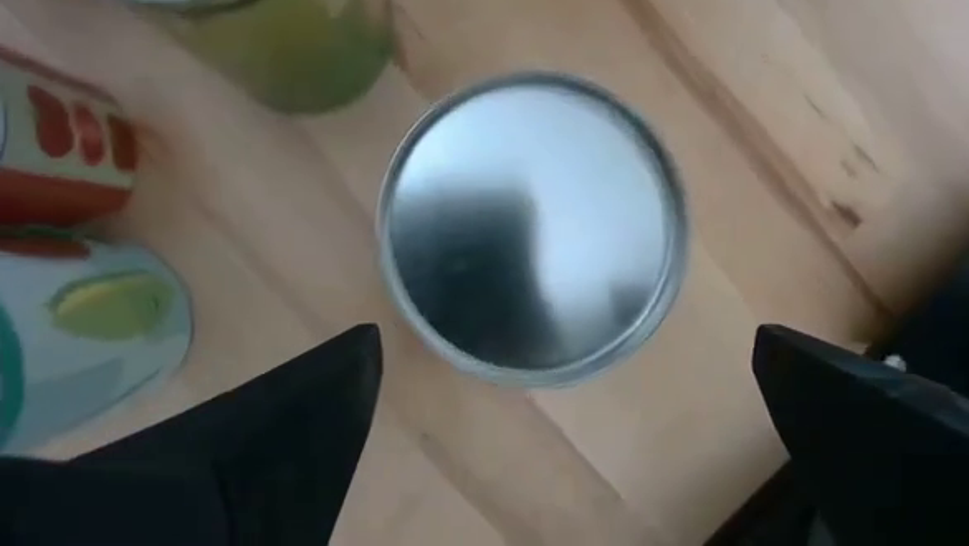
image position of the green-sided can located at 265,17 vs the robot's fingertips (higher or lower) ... higher
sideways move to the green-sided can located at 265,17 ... 7.0 cm to the left
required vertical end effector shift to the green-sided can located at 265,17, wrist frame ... 6.3 cm up
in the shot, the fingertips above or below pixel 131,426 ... above
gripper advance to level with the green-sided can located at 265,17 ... 3.6 cm
